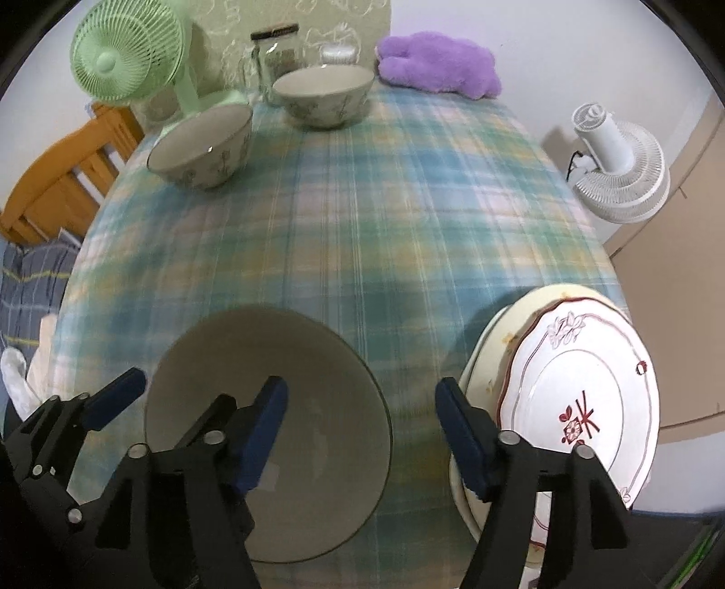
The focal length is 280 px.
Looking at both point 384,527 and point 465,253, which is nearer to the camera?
point 384,527

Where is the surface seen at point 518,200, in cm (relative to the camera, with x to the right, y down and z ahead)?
(17.4, -12.0, 25.5)

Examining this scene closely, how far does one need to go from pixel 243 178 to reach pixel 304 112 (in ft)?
0.338

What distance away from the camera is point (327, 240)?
230mm

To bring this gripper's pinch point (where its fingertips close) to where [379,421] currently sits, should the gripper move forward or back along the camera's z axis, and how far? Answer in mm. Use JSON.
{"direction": "back", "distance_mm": 19}

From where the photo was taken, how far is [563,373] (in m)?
0.158

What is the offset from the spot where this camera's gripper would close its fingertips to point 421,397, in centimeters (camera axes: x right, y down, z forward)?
(4.0, 2.2, 5.1)

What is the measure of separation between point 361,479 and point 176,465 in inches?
2.89

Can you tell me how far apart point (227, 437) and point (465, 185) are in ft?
0.972

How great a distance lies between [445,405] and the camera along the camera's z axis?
0.327ft

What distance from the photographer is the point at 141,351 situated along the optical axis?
19.0 cm

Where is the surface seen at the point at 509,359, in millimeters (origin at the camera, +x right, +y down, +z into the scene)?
(87, 29, 146)

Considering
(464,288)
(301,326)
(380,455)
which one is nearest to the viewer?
(380,455)

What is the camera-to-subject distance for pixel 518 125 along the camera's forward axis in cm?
33.0

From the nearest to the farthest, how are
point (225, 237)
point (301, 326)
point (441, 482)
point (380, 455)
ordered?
point (380, 455), point (301, 326), point (441, 482), point (225, 237)

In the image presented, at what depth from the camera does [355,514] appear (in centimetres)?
9.4

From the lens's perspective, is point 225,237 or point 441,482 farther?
point 225,237

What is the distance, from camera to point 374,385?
115mm

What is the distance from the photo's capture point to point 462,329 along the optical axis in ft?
0.650

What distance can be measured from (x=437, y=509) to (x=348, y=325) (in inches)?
5.79

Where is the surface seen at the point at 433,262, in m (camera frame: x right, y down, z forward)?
(0.060, -0.039, 0.222)

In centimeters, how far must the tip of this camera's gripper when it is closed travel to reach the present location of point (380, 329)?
7.5

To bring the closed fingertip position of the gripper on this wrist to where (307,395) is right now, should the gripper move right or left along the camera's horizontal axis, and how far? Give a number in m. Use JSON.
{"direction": "left", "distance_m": 0.025}

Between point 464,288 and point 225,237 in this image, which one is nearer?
point 464,288

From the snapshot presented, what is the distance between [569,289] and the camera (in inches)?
6.48

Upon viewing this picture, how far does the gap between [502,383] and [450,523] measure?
0.348 feet
